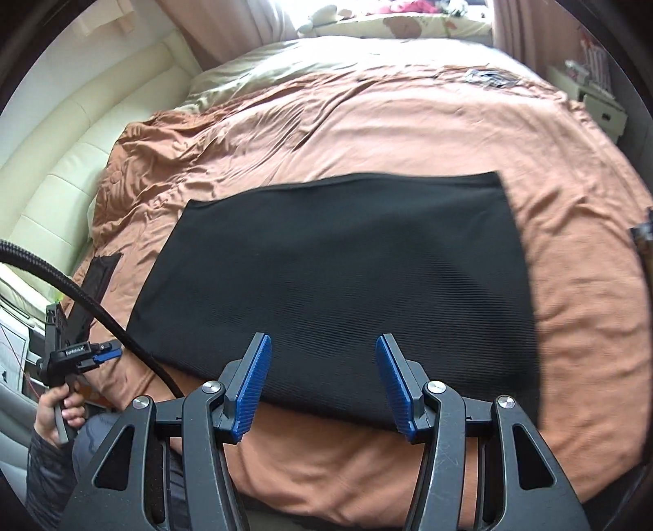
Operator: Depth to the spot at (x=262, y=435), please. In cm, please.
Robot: about 23.9 cm
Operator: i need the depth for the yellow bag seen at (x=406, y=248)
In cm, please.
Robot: no yellow bag visible
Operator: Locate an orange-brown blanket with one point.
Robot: (x=408, y=123)
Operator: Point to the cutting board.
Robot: no cutting board visible
